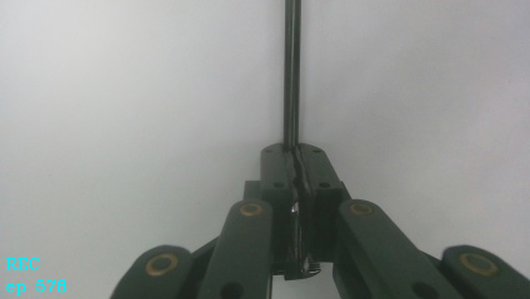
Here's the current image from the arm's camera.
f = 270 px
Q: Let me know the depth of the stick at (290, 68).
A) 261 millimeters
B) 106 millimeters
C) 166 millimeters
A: B) 106 millimeters
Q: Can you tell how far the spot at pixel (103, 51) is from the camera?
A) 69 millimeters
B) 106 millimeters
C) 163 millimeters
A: B) 106 millimeters
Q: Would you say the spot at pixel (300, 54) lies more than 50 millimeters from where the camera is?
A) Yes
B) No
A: A) Yes
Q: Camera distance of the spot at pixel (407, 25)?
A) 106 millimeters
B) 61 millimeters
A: A) 106 millimeters
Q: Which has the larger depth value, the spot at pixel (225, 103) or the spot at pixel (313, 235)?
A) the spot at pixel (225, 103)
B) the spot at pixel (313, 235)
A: A) the spot at pixel (225, 103)
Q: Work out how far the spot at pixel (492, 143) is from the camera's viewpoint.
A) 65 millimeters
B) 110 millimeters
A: B) 110 millimeters
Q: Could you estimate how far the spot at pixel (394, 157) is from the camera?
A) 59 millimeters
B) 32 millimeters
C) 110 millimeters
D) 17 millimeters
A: C) 110 millimeters
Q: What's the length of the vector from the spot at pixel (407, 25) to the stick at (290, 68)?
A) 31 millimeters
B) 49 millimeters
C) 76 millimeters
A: B) 49 millimeters
